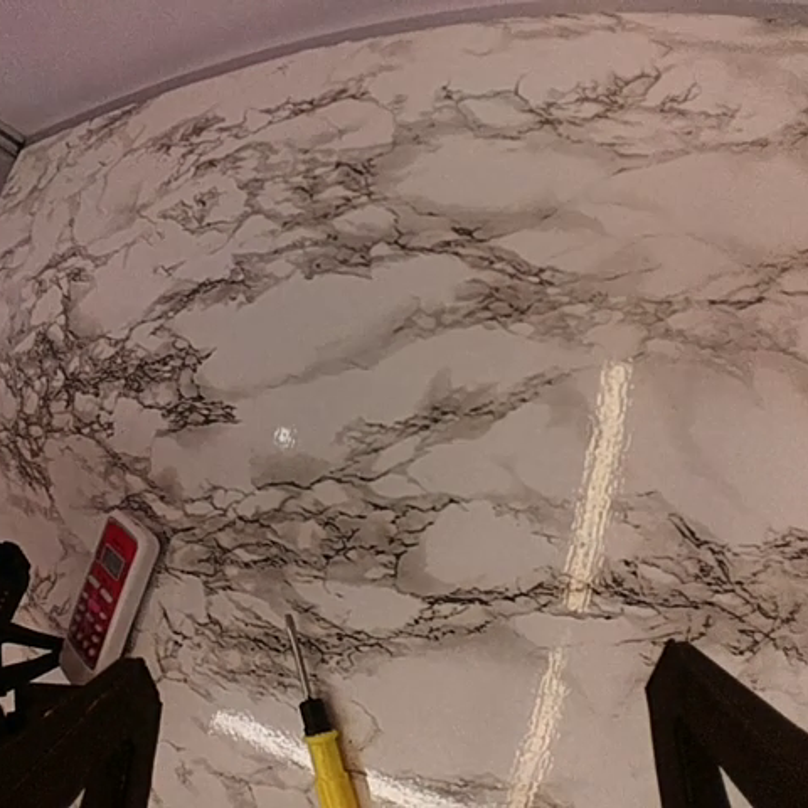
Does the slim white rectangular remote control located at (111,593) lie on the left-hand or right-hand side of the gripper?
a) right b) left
b
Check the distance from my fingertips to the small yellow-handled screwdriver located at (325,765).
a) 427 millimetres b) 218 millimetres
b
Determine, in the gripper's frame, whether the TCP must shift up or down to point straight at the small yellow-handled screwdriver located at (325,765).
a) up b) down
b
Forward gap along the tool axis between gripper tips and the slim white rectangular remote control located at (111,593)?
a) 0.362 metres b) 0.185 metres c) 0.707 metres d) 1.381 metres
b
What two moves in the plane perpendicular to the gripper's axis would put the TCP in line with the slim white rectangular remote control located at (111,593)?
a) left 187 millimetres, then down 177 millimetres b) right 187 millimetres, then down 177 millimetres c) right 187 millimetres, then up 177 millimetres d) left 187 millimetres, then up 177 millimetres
a
